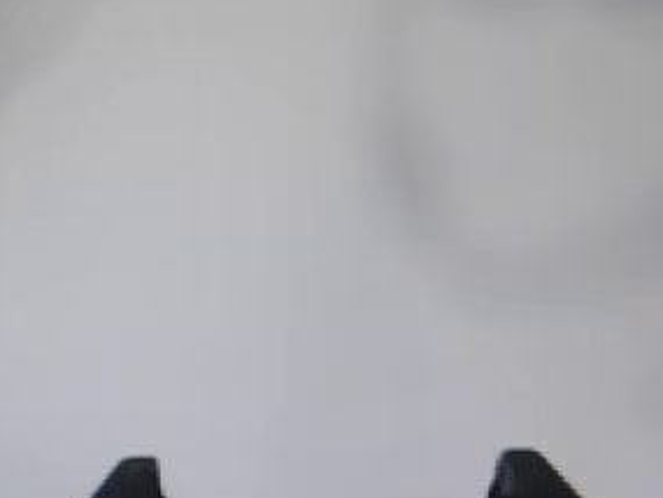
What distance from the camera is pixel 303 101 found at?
1.040 ft

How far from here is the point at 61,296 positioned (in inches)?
13.43

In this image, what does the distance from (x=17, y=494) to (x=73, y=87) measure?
125 millimetres

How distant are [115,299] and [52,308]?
21mm

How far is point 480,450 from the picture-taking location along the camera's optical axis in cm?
30.9

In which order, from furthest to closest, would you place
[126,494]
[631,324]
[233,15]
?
[233,15] > [631,324] > [126,494]

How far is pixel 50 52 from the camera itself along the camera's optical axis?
1.106 feet

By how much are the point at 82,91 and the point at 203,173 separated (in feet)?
0.147

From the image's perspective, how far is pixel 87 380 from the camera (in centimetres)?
34.0

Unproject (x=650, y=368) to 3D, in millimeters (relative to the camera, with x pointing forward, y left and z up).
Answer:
(296, -82, -31)

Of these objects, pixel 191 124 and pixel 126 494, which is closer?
pixel 126 494

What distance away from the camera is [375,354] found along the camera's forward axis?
315 mm

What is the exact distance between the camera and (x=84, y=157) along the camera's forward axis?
1.103 feet

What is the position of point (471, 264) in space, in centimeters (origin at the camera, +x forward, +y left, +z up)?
(30.7, -3.8, -0.4)

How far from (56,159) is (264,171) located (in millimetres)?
65

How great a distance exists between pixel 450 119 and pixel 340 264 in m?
0.050

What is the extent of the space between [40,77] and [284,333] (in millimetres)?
106

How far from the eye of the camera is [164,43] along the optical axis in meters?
0.327

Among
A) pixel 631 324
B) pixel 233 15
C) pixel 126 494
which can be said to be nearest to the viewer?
pixel 126 494

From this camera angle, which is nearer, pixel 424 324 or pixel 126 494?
pixel 126 494

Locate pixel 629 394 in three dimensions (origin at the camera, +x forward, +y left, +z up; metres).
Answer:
(0.297, -0.077, -0.038)

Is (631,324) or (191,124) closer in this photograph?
(631,324)

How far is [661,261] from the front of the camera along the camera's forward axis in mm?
293
